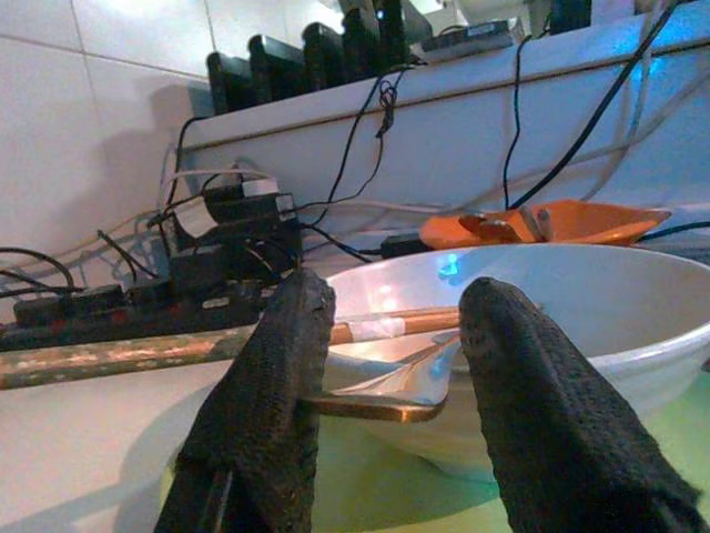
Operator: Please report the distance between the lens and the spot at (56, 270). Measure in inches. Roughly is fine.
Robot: 21 in.
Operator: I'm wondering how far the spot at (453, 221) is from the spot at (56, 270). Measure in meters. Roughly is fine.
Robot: 0.46 m.
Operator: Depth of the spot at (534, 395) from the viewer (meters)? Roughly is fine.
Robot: 0.06 m.
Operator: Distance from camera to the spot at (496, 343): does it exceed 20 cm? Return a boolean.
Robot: False
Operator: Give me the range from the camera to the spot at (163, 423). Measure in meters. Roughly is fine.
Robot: 0.25 m.
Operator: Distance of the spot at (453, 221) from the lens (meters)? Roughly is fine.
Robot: 0.44 m.
